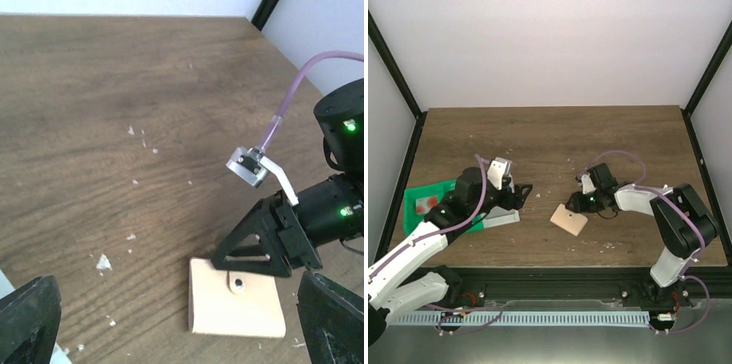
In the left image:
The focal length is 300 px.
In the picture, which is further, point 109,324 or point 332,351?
point 109,324

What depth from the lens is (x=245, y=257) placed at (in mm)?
354

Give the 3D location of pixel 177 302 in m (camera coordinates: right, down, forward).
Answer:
(-0.004, 0.125, 0.307)

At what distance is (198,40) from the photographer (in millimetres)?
634

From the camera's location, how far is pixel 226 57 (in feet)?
2.085

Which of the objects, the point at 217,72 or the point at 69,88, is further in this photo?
the point at 217,72

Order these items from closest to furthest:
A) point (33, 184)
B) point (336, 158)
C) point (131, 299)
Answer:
point (336, 158) < point (131, 299) < point (33, 184)

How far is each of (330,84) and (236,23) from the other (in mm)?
277

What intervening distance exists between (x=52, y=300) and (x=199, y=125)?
0.414 metres

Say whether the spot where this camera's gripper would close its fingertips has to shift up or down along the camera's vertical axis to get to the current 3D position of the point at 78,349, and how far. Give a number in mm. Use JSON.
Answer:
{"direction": "down", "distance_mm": 110}

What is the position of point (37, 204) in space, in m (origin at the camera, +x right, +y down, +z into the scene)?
(-0.155, 0.024, 0.315)

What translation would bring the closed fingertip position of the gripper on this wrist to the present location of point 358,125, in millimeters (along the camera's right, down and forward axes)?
(133, -78, 128)

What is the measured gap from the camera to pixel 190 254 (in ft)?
1.126

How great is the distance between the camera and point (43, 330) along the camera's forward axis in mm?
83

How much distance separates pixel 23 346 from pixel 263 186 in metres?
0.407

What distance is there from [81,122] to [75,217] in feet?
0.471

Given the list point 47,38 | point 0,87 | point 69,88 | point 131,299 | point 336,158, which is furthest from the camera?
point 47,38

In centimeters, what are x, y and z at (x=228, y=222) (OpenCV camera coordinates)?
(6.1, 5.2, 38.9)

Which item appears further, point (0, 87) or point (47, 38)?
point (47, 38)

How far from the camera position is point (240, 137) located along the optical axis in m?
0.495

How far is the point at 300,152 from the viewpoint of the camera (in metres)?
0.528

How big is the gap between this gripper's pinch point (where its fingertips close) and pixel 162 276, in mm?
233

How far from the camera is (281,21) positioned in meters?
0.776

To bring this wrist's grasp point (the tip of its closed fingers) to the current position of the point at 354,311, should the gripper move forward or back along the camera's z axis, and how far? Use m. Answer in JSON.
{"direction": "back", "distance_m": 0.028}

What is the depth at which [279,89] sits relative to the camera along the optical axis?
0.631m

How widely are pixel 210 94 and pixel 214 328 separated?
390 mm

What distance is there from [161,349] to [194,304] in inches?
2.01
